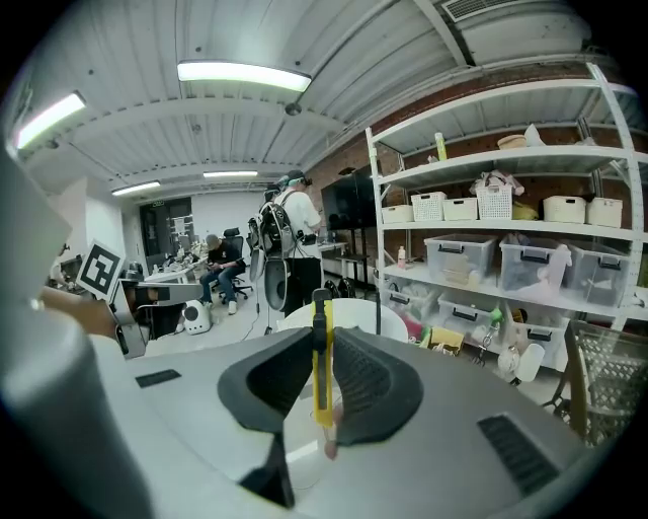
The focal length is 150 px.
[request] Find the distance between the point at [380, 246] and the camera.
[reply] 142 centimeters
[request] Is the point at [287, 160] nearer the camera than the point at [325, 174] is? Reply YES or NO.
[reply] NO
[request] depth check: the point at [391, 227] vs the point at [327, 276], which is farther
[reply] the point at [327, 276]
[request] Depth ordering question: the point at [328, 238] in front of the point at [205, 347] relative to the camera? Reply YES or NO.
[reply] NO
